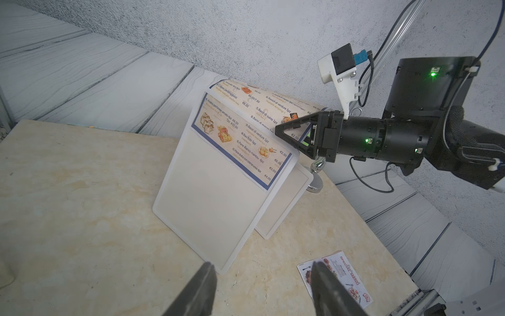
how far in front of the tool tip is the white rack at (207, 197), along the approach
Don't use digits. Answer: Twenty-three centimetres
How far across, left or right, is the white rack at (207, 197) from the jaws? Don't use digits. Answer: Ten centimetres to the left
